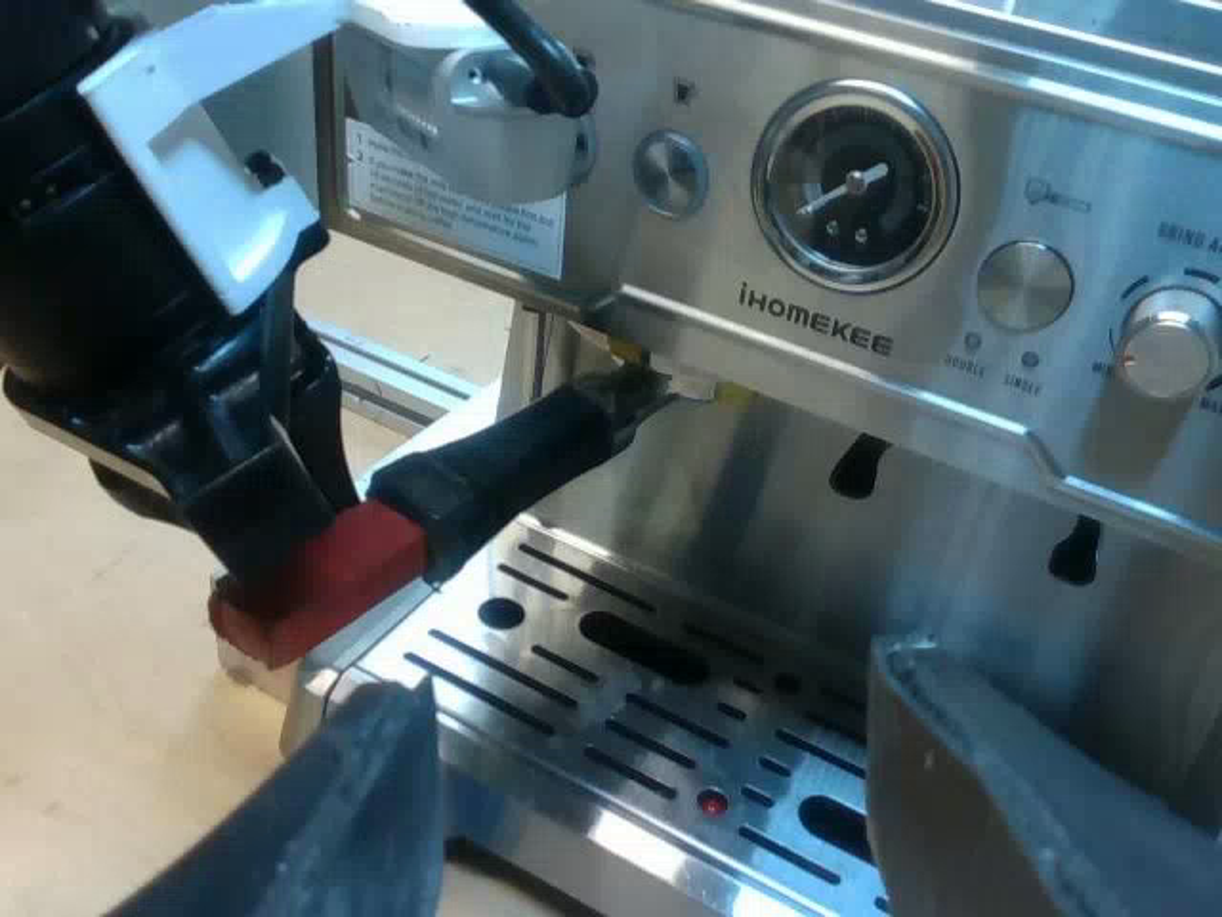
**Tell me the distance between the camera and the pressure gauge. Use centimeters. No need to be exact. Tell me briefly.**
It's roughly 26 centimetres from the lens.

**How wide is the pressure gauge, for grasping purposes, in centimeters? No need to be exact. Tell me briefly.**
About 5 centimetres.

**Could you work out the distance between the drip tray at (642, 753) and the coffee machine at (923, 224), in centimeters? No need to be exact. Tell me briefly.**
Best guess: 23 centimetres.

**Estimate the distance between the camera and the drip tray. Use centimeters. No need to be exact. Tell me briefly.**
About 41 centimetres from the camera.

